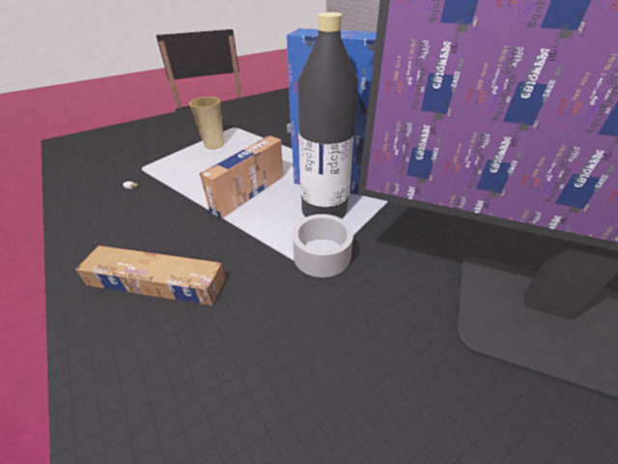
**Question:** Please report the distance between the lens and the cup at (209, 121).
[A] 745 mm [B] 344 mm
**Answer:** A

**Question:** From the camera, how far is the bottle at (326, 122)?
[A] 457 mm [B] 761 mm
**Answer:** A

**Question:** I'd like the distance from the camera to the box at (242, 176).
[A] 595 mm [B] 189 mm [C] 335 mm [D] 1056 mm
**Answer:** A

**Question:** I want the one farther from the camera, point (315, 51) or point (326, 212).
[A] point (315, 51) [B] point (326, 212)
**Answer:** B

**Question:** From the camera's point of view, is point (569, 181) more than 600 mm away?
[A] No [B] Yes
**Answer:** A

